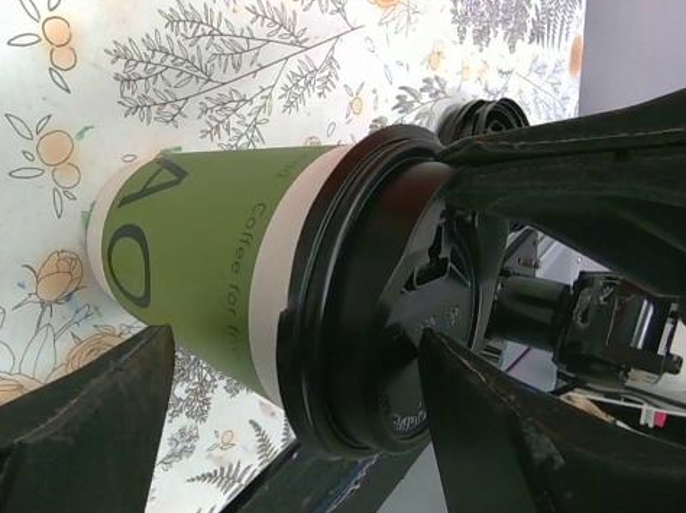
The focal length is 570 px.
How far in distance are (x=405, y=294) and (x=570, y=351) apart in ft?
1.207

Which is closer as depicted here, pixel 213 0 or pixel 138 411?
pixel 138 411

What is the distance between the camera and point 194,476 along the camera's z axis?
0.262m

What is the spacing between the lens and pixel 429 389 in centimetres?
13.5

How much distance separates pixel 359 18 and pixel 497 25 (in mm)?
181

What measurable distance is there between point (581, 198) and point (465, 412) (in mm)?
58

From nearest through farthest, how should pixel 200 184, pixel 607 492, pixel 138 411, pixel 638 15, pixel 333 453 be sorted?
pixel 607 492, pixel 138 411, pixel 333 453, pixel 200 184, pixel 638 15

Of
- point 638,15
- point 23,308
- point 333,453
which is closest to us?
point 333,453

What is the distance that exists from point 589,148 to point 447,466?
0.248ft

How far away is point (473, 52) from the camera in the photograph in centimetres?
41.5

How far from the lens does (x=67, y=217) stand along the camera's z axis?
7.44 inches

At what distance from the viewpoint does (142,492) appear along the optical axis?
116 mm

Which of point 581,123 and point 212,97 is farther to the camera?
point 212,97

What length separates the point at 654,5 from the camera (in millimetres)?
609

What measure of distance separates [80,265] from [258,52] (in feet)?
0.392

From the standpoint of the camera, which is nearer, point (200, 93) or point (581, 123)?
point (581, 123)

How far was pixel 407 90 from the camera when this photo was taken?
1.156ft

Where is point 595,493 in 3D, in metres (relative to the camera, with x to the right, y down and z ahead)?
(0.027, 0.025, 0.061)

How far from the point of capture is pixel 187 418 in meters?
0.252

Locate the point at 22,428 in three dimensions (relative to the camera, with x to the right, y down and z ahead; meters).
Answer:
(-0.046, 0.024, 0.076)

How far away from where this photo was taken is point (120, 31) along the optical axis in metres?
0.193

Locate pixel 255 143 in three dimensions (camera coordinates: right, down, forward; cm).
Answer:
(-4.0, -5.1, 25.6)

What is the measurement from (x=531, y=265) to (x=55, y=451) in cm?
56.4
